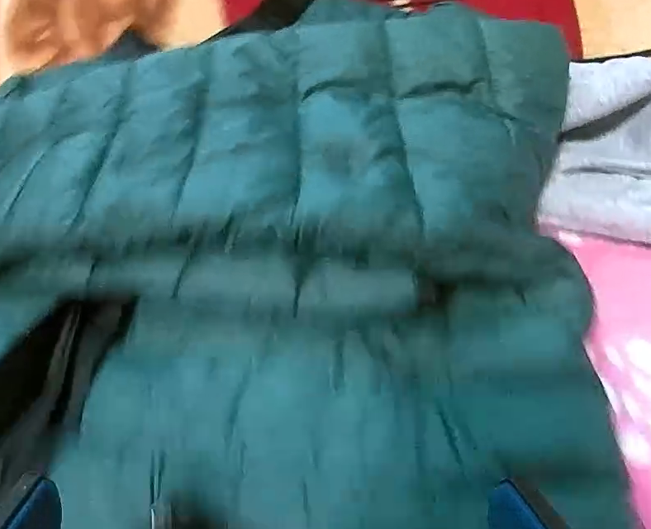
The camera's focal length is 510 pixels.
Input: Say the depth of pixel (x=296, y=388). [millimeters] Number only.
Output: 171
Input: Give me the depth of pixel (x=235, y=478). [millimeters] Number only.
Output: 146
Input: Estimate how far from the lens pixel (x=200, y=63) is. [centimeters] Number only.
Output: 26.7
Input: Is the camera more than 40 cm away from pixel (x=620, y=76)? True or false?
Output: false
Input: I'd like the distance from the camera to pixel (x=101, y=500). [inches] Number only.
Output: 5.5
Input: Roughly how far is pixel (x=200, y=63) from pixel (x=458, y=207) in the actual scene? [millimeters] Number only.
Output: 166
